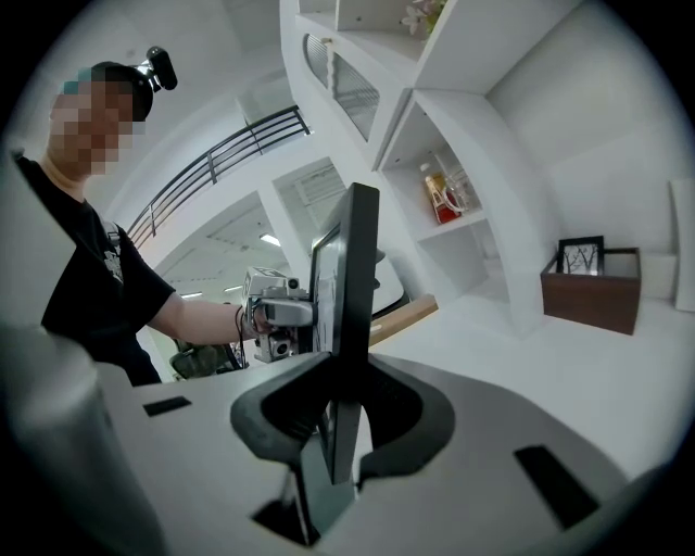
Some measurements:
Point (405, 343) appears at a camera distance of 43 cm.
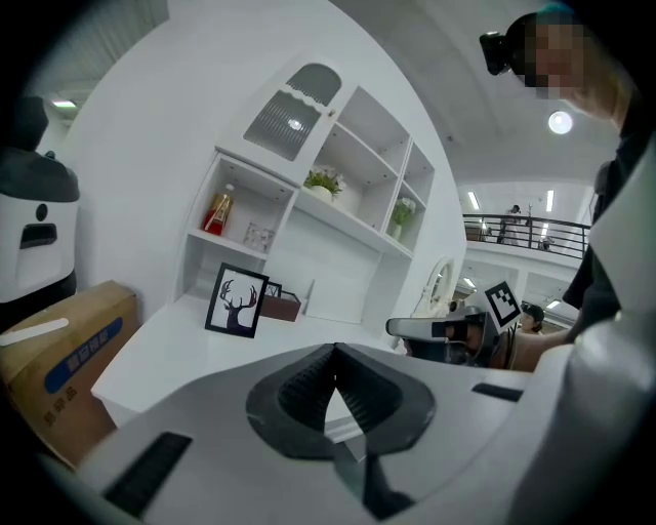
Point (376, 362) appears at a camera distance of 8 cm.
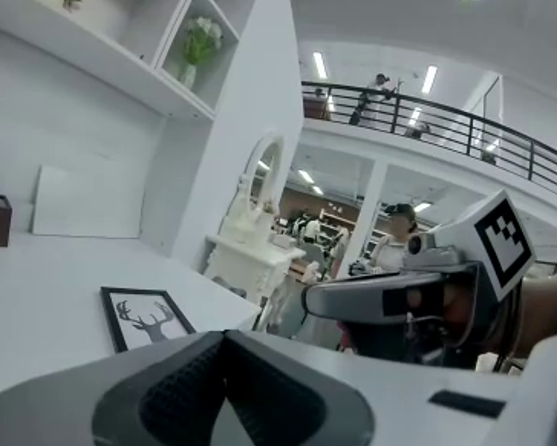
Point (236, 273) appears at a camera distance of 132 cm.
